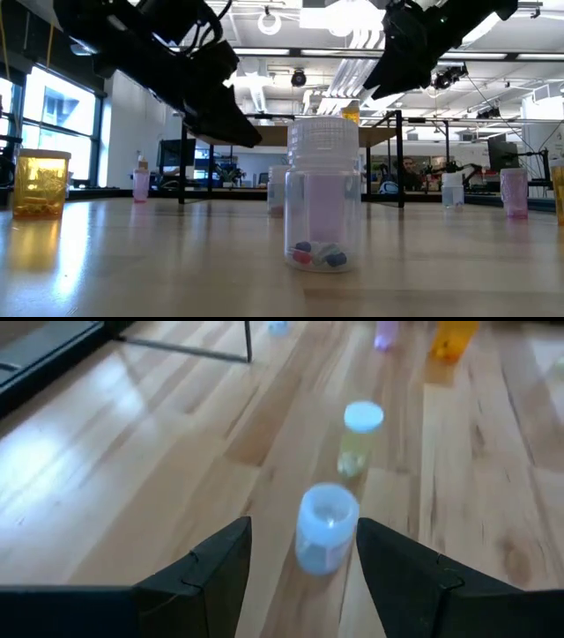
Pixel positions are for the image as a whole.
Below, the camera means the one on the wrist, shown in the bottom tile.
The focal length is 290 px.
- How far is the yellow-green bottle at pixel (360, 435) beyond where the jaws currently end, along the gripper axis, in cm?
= 10.5
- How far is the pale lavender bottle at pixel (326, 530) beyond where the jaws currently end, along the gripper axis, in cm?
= 3.7
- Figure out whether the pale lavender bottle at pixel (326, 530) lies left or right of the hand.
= right
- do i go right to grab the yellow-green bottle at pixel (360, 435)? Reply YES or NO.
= YES
